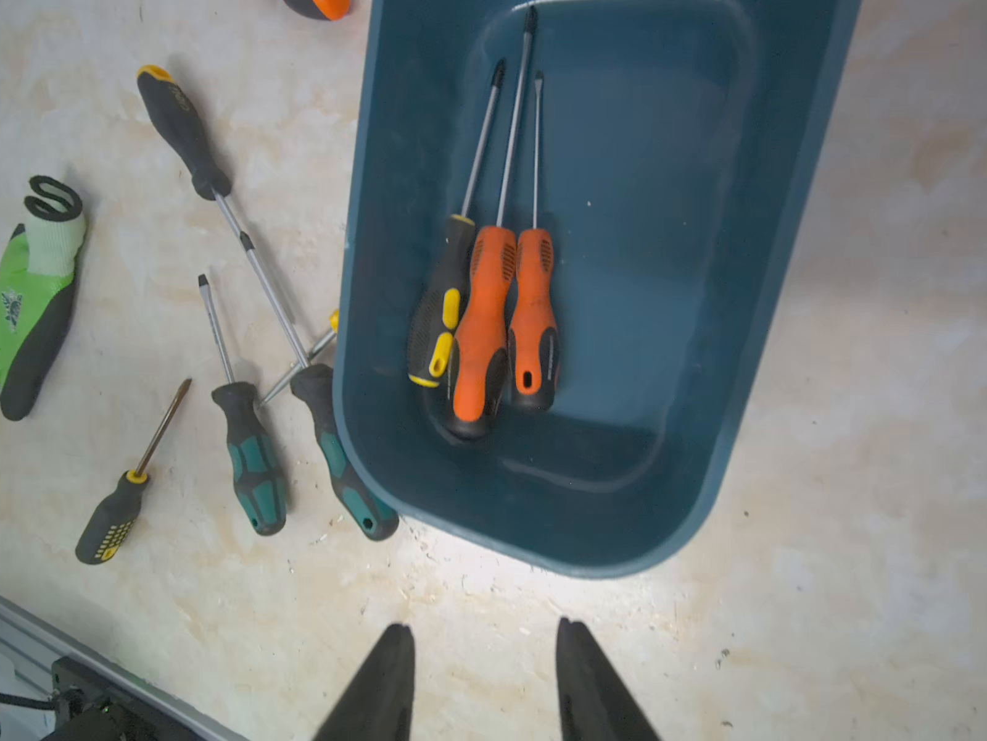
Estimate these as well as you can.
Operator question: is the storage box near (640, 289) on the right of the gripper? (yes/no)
yes
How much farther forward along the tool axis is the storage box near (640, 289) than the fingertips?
13.9 centimetres
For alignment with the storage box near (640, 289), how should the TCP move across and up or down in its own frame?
7.3 centimetres to the right / 4.0 centimetres up
